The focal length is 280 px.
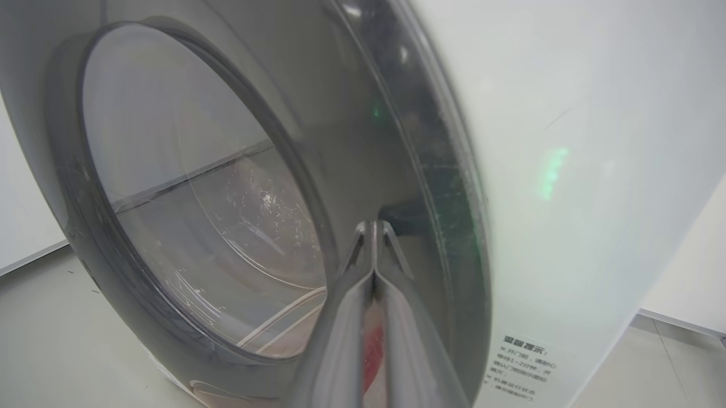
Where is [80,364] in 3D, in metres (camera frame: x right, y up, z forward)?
(-0.576, -0.333, 0.533)

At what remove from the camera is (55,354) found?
0.540 m

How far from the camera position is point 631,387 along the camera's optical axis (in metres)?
0.631

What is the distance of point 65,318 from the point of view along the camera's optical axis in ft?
2.021

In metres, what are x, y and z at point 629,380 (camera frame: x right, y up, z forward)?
(0.662, -0.442, 0.647)

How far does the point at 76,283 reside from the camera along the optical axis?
27.75 inches

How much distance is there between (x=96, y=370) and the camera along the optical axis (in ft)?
1.738

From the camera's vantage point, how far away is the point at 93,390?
19.53 inches

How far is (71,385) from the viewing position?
496 mm

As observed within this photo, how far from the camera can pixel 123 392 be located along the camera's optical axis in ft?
1.646

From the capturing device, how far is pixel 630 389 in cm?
62.9
